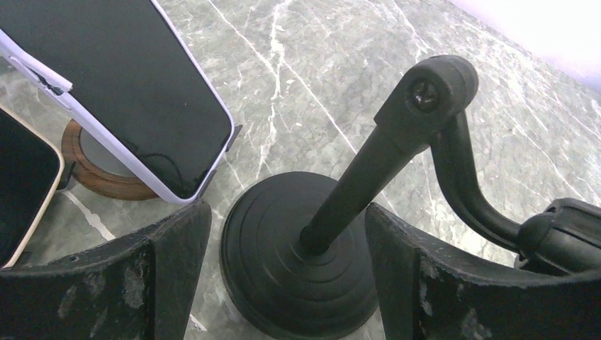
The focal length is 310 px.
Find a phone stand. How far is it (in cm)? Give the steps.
Pixel: (100, 173)
Endpoints: (62, 138), (131, 200)
Apparent size = √((131 − 62)² + (200 − 138)²) = 93 px
Real size ≈ 6.1 cm
Distance = focal length × real size / apparent size = 310 × 6.1 / 93 = 20.3 cm
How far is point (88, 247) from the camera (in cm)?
17.3
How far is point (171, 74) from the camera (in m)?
0.173
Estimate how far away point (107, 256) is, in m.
0.080
